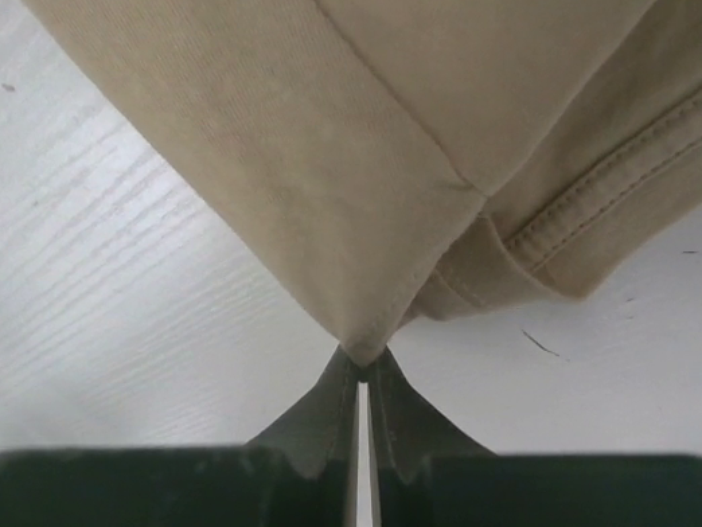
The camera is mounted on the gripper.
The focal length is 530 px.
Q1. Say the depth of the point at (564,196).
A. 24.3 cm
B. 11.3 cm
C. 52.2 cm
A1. B

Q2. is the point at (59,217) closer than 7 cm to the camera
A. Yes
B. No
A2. B

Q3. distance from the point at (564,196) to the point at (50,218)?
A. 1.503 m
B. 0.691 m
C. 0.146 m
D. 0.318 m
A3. C

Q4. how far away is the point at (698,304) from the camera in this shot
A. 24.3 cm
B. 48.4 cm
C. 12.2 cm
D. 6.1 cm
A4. C

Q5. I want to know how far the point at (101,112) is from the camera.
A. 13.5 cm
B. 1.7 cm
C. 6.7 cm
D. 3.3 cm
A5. A

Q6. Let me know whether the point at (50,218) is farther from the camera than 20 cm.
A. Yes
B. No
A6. B

